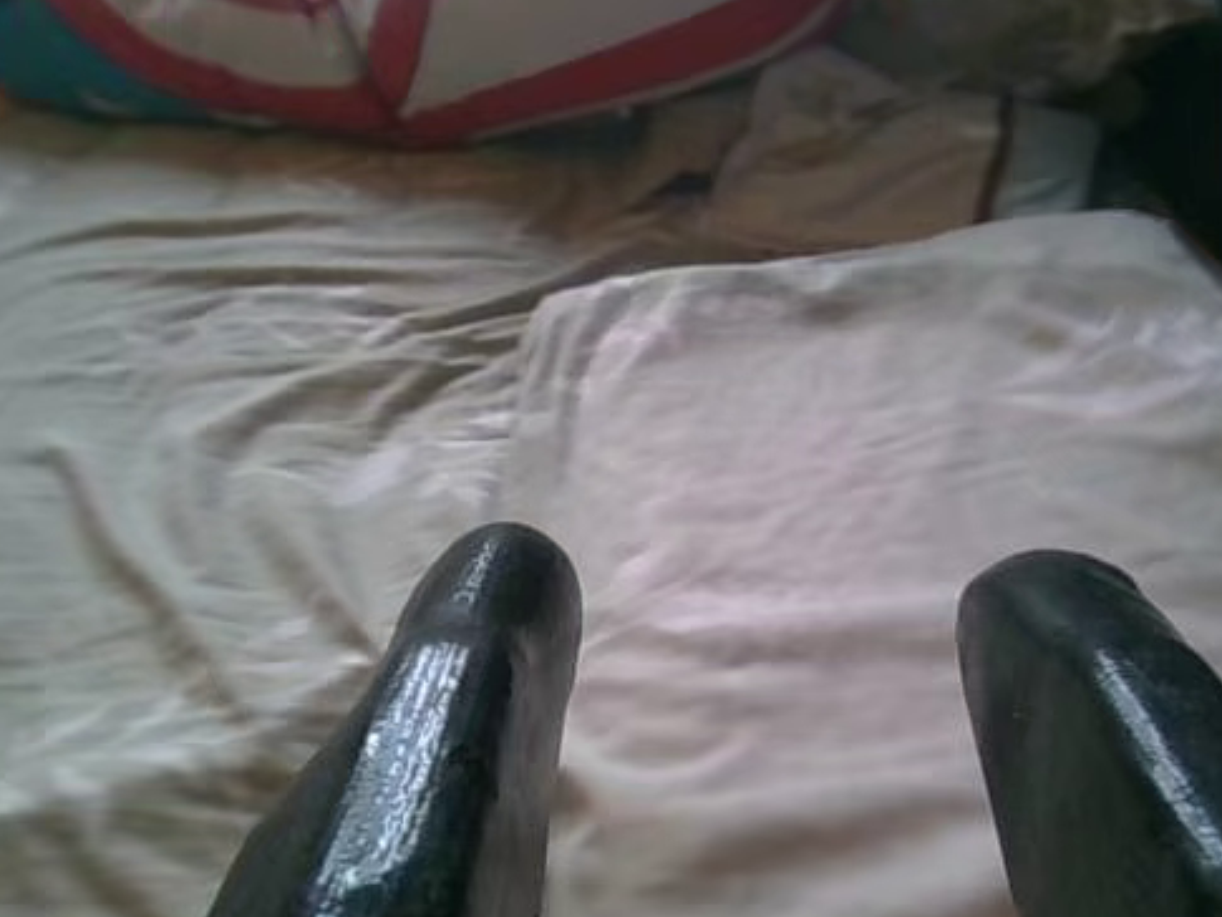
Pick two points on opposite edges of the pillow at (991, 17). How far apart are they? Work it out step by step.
Real span ≈ 26.7 cm
Edge pixels: (850, 17), (1203, 17)
Apparent span = 1203 − 850 = 353 px
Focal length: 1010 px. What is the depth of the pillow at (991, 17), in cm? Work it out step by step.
Depth = focal length × real span ÷ apparent span = 1010 × 26.7 ÷ 353 = 76.4 cm
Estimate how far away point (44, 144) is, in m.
0.890
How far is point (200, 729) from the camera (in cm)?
45.6
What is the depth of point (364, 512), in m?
0.576
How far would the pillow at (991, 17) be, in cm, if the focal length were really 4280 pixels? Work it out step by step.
Depth = focal length × real span ÷ apparent span = 4280 × 26.7 ÷ 353 = 323.7 cm
